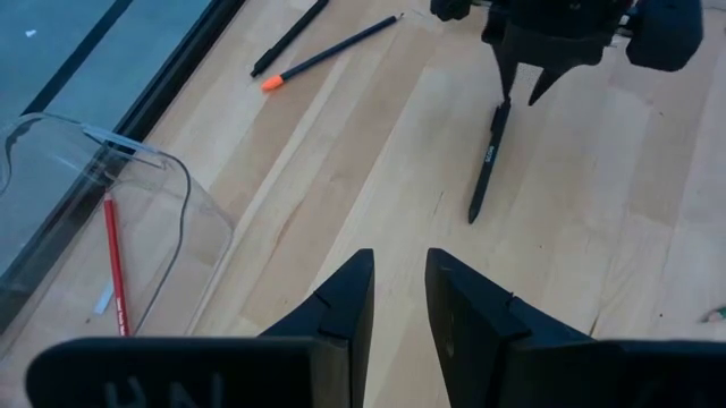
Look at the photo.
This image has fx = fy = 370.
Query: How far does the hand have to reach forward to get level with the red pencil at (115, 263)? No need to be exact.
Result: 0.21 m
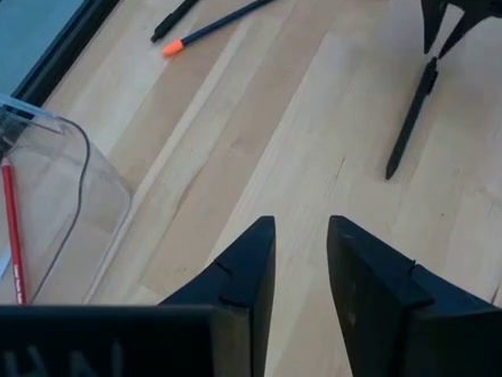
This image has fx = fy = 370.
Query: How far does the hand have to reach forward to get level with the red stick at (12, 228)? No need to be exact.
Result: 0.21 m
